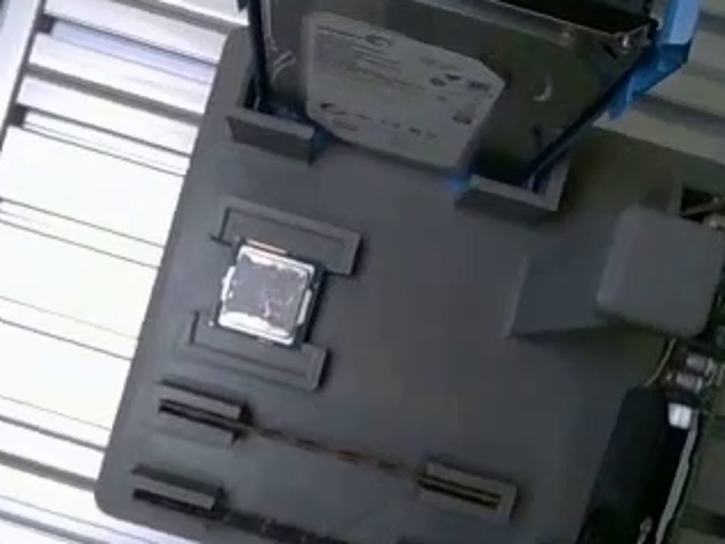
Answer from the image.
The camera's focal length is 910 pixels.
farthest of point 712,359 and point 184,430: Point 184,430.
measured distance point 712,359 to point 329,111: 156 millimeters.
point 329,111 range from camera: 334 millimeters.
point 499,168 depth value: 343 millimeters.
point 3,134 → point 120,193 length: 55 millimeters.
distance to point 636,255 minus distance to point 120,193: -136 millimeters.
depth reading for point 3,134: 372 millimeters.
